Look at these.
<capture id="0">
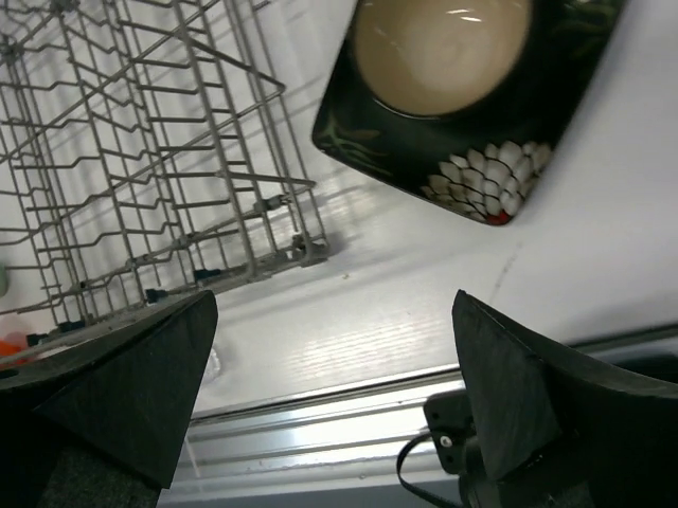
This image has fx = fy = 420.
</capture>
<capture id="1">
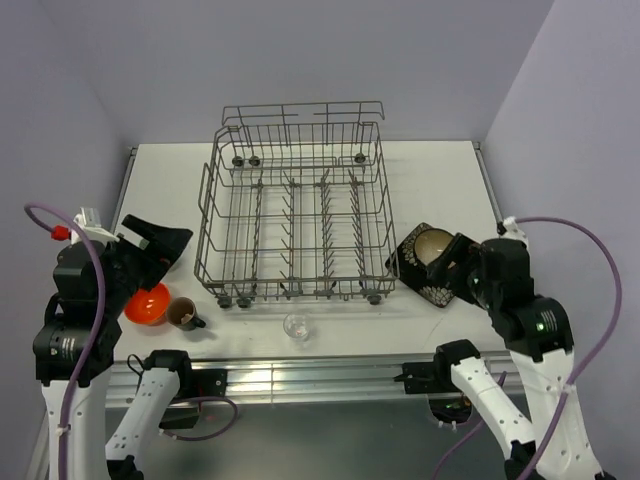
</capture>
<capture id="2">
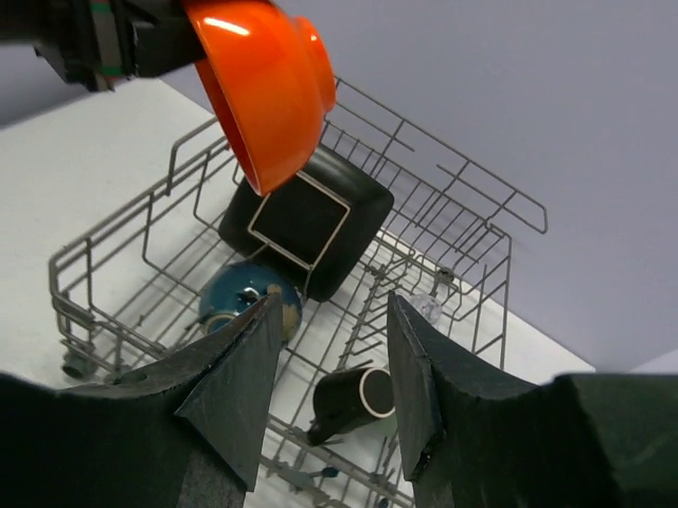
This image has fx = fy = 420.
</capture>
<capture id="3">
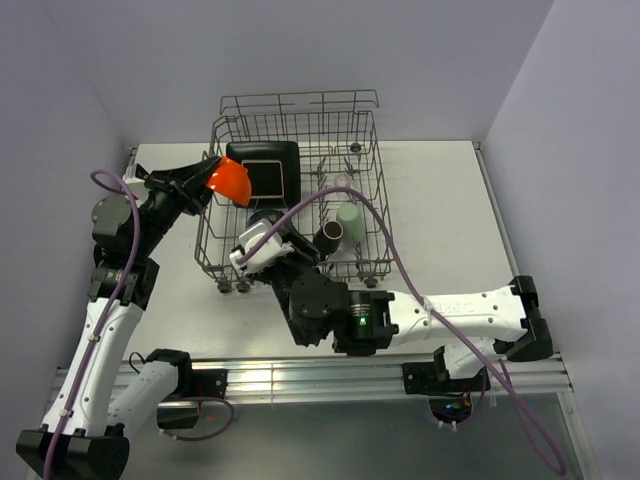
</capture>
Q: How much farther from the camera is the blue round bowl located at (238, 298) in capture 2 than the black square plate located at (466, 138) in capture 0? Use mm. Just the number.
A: 125
